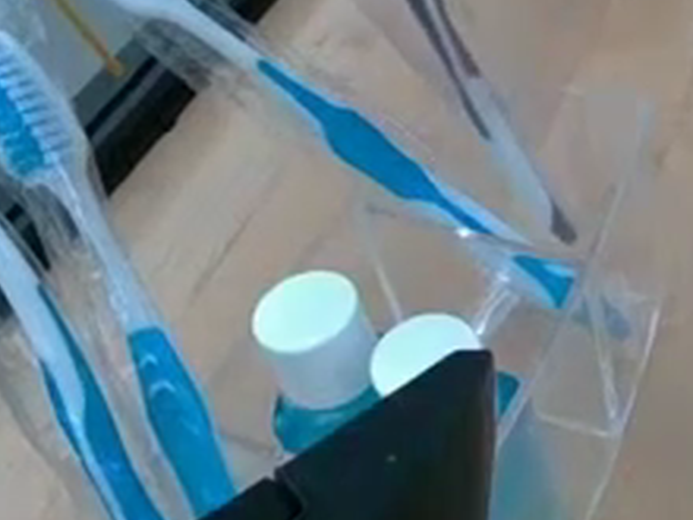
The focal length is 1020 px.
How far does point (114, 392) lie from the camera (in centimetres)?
21.3

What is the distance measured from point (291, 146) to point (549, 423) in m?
0.169

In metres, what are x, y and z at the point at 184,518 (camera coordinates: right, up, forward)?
(-0.030, -0.050, 0.215)

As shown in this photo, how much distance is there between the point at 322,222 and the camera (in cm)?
37.6

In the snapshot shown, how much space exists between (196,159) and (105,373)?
8.53 inches

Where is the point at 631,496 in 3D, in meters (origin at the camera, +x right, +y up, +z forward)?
(0.076, -0.064, 0.269)

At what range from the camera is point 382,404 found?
0.093 meters

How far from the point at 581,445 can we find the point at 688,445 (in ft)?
0.098

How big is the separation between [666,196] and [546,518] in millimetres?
129

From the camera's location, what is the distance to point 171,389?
21.8cm

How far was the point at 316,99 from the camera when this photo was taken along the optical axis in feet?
0.832

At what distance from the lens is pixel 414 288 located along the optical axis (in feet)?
1.125

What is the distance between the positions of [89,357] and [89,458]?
0.018m

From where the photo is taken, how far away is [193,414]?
22.0cm

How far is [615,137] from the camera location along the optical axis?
1.187ft

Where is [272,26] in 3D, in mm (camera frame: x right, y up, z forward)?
(-31, 104, 469)

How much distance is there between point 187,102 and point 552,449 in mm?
234

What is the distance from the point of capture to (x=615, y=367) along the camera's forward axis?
11.65 inches
